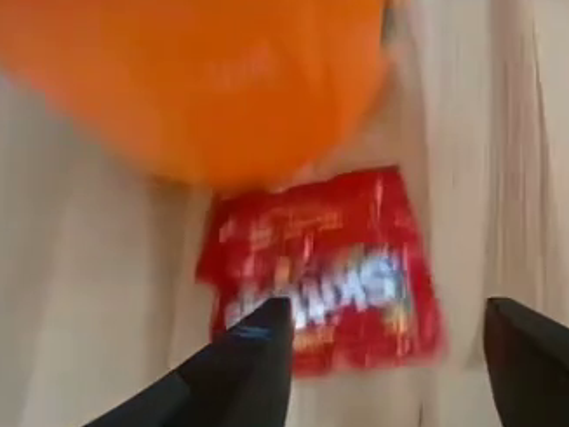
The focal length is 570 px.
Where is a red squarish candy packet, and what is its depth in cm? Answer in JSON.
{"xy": [314, 244], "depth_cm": 18.1}
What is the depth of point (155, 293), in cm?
18.9
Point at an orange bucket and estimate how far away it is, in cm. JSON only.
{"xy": [190, 28], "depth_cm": 10.2}
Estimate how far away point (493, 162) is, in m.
0.197
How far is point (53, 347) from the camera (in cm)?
18.5
